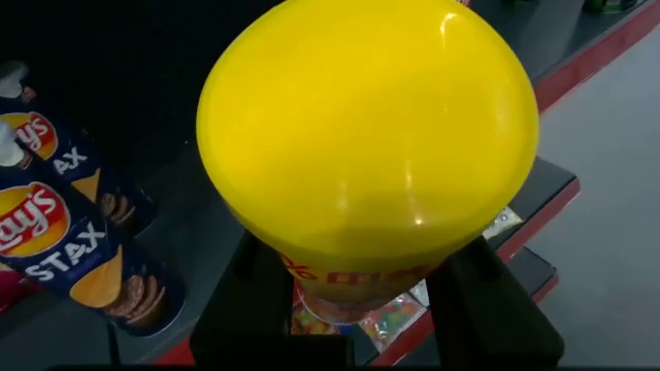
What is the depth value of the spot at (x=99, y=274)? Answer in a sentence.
Along the camera's viewing axis, the spot at (x=99, y=274) is 9.8 in out.
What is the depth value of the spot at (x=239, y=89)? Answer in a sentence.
Along the camera's viewing axis, the spot at (x=239, y=89) is 2.6 in out.
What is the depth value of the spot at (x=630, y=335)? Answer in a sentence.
Along the camera's viewing axis, the spot at (x=630, y=335) is 41.1 in out.
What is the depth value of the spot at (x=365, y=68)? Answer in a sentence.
Along the camera's viewing axis, the spot at (x=365, y=68) is 2.6 in out.
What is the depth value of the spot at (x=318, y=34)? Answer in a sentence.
Along the camera's viewing axis, the spot at (x=318, y=34) is 2.7 in out.
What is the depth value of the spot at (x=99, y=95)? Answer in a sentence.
Along the camera's viewing axis, the spot at (x=99, y=95) is 17.2 in out.
